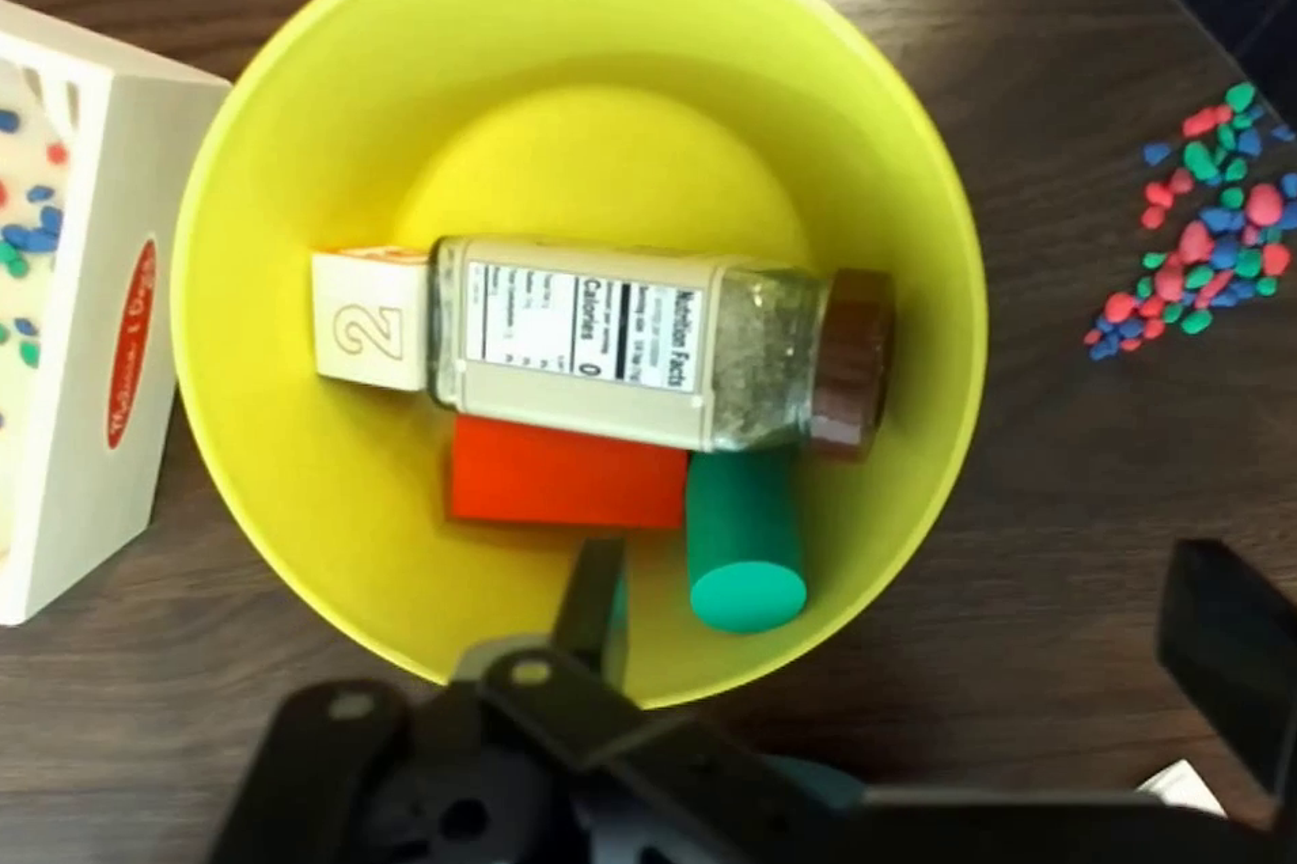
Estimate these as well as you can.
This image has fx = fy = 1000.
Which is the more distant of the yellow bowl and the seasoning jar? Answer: the yellow bowl
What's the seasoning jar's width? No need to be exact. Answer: 4 cm
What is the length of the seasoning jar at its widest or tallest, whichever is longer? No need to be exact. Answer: 11 cm
